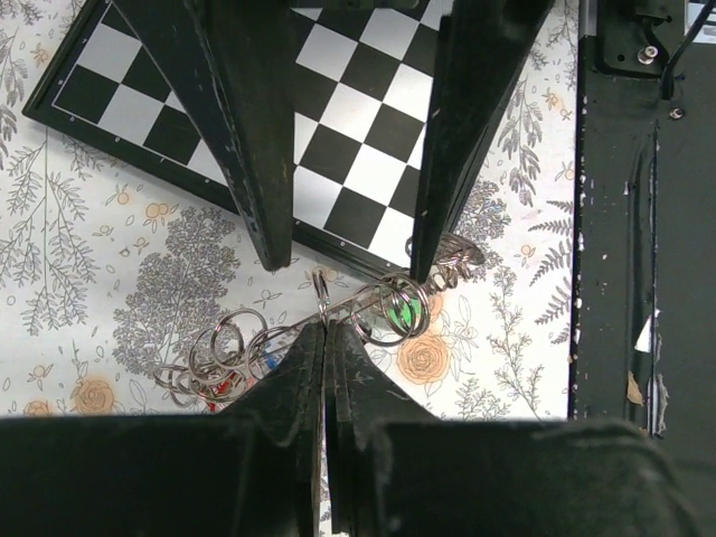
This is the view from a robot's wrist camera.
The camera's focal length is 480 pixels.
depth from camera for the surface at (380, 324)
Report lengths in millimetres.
about 356 mm

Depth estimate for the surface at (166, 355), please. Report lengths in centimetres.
about 34.0 cm

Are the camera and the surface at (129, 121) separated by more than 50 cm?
nope

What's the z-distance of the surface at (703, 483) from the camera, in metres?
about 0.367 m

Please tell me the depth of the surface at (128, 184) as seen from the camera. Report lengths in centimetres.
about 35.3 cm

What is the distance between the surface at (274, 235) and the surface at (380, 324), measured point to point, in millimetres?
about 229 mm

